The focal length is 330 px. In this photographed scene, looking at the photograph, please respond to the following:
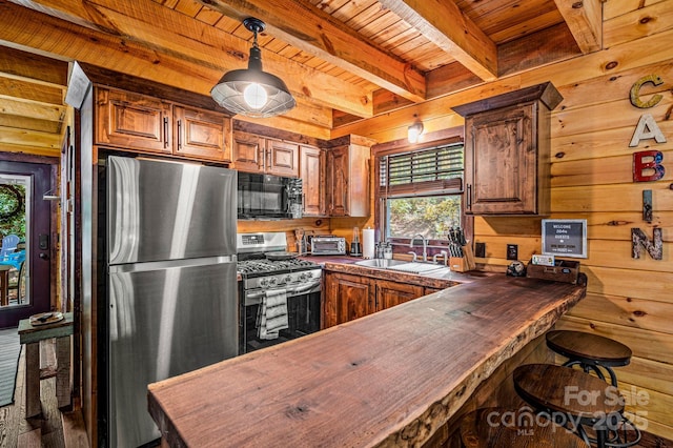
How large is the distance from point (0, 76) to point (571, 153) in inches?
170

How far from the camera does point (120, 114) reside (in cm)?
213

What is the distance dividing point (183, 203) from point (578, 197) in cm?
269

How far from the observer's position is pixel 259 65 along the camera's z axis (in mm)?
1929

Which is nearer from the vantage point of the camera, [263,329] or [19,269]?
[263,329]

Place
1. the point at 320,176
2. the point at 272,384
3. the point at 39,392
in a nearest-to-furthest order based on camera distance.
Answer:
the point at 272,384 < the point at 39,392 < the point at 320,176

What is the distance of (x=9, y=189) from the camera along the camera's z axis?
169 inches

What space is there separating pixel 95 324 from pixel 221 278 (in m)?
0.79

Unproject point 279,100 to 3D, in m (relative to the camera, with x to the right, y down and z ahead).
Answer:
(-0.36, -0.78, 2.06)

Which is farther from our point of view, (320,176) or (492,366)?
(320,176)

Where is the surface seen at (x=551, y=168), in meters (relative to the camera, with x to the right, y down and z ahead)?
(1.53, -0.39, 2.34)

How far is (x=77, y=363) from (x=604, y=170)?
13.3 ft

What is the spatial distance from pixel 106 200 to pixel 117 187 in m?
0.10

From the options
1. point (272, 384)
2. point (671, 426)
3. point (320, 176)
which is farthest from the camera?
point (320, 176)

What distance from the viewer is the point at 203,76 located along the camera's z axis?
2.76m

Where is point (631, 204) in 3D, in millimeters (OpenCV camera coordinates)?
(1817, -120, 2021)

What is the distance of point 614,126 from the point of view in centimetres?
209

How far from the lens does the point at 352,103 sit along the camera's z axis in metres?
3.45

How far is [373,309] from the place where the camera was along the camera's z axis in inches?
111

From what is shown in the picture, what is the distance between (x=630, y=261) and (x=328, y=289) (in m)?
2.25

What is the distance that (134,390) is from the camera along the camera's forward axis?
2.04m

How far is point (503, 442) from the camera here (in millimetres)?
1019
